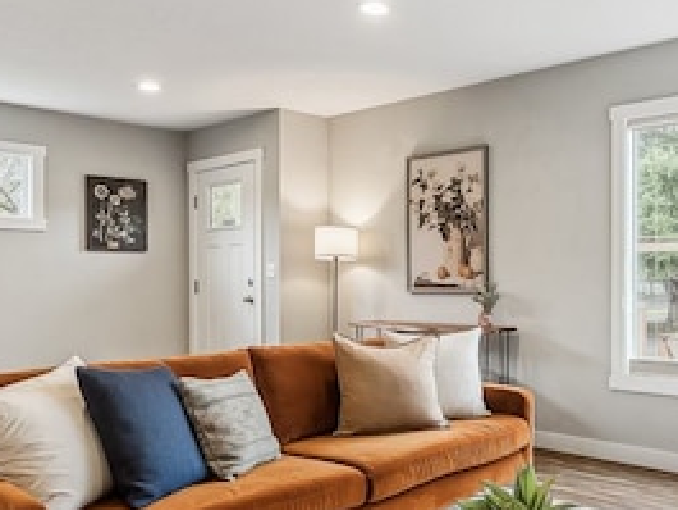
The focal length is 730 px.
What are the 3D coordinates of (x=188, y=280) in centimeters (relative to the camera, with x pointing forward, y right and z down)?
(707, -133, 25)

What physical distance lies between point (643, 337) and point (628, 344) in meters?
0.10

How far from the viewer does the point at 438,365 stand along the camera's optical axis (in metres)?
3.47

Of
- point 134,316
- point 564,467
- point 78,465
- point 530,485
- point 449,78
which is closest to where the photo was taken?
point 530,485

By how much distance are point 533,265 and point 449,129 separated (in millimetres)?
1240

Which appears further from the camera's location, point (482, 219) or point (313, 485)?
point (482, 219)

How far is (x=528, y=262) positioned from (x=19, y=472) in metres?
3.34

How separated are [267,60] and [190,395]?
262 cm

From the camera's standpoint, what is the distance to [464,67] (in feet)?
15.5

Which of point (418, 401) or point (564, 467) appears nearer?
point (418, 401)

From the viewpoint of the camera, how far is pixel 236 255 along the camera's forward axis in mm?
6469

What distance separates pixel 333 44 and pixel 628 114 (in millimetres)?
1789

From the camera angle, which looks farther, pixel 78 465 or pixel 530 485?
pixel 78 465

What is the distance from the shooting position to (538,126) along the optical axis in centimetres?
468

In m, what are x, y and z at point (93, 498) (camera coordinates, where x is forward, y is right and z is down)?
(2.35, -0.73, 0.75)

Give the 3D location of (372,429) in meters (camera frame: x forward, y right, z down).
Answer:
(3.17, 0.17, 0.77)

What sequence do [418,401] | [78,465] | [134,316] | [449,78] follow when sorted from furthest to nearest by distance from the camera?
[134,316]
[449,78]
[418,401]
[78,465]

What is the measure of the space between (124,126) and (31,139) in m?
0.78

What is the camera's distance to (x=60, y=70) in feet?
16.8

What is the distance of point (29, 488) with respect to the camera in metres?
2.20

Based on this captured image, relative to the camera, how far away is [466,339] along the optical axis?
3595mm

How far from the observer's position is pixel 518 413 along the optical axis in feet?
11.3

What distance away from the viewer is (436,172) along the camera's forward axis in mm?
5323
